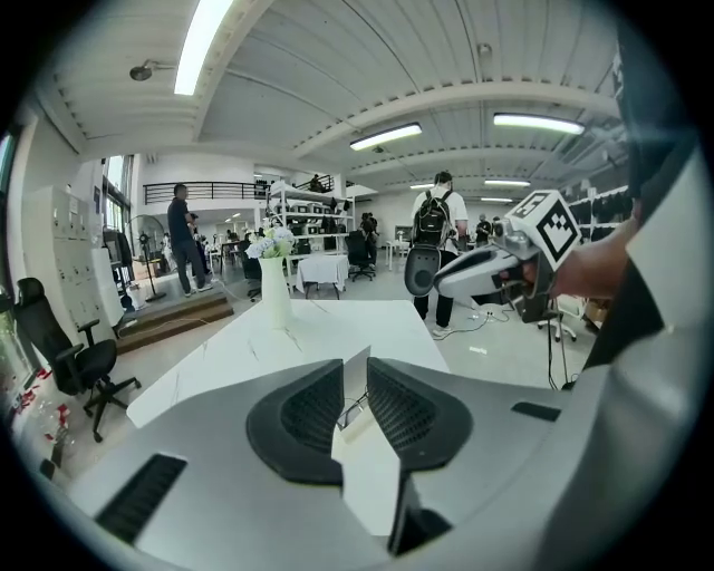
Does the case @ 355,403 fall at a range of less than 0.1m from the camera? Answer yes or no. No.
What's the depth to the spot at 346,225 in m? Answer in a sentence. The estimated depth of the spot at 346,225 from the camera is 4.19m.
Guess how far the spot at 492,290 is from the lens. [m] Answer in a sentence. The estimated depth of the spot at 492,290 from the camera is 0.16m.
Give the depth of the spot at 374,173 relative to the camera. [m] Answer in a sentence. The picture puts the spot at 374,173 at a depth of 4.30m.
State how much farther from the camera the spot at 339,199 is than the spot at 298,313. [m] Answer in a sentence. Seen from the camera, the spot at 339,199 lies further off than the spot at 298,313 by about 3.12m.
What's the distance to the spot at 365,325 from the camera position in m? Answer in a sentence. The spot at 365,325 has a depth from the camera of 0.55m.
Using depth, how far is the spot at 374,173 from the case @ 355,403 in m? Answer in a sentence. The Euclidean distance from the spot at 374,173 to the case @ 355,403 measures 5.25m.
